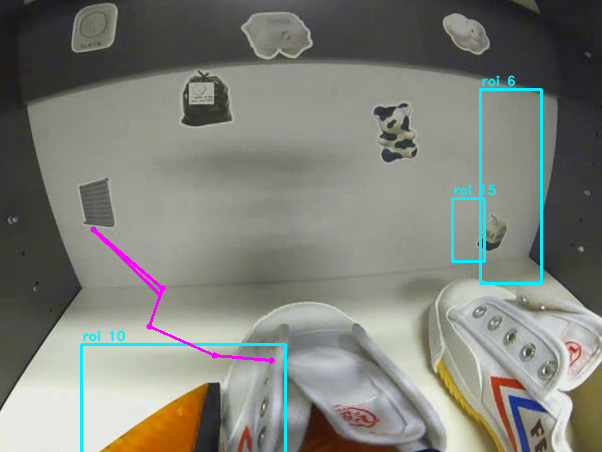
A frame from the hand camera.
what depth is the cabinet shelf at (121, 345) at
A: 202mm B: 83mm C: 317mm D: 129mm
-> A
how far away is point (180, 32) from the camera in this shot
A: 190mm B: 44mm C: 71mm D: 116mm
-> A
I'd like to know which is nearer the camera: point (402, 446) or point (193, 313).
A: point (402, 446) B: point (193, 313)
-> A
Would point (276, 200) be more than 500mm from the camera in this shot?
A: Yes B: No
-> B
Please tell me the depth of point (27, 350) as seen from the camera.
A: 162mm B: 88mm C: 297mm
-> A
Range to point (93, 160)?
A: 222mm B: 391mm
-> A
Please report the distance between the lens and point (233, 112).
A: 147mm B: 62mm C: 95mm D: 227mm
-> D
